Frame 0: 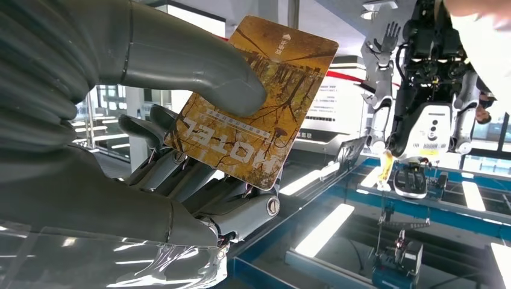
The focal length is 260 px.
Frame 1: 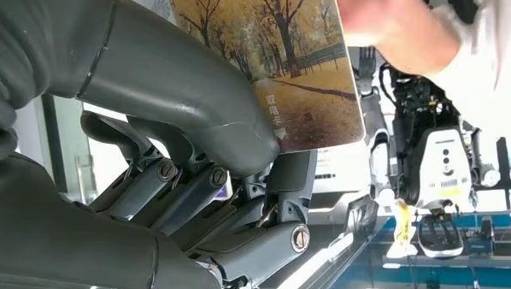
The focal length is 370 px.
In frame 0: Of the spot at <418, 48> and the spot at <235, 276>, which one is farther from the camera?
the spot at <235, 276>
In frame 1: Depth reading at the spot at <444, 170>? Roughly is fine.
173 cm
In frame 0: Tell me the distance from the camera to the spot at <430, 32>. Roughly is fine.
159 cm
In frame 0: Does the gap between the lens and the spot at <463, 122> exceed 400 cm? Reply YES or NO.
NO
